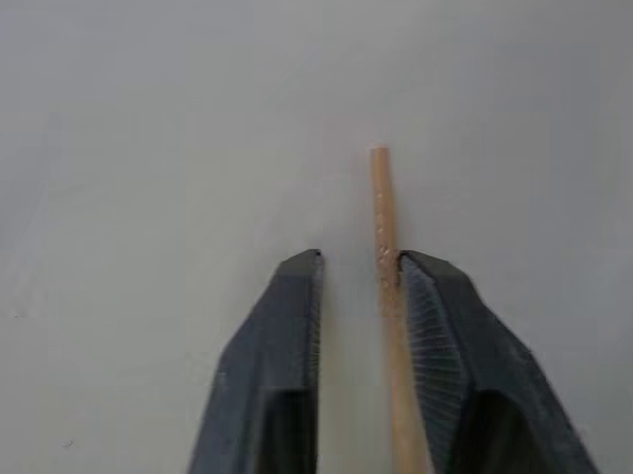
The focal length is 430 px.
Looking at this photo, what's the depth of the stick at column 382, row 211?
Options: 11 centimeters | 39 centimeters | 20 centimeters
11 centimeters
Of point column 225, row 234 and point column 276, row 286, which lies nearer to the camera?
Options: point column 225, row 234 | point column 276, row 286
point column 276, row 286
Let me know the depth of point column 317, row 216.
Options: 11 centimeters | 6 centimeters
11 centimeters
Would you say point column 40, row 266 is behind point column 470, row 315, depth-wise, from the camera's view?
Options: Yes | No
Yes
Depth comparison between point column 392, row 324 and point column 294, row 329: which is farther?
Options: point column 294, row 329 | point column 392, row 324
point column 392, row 324
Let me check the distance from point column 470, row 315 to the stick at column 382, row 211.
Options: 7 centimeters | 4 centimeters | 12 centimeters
4 centimeters
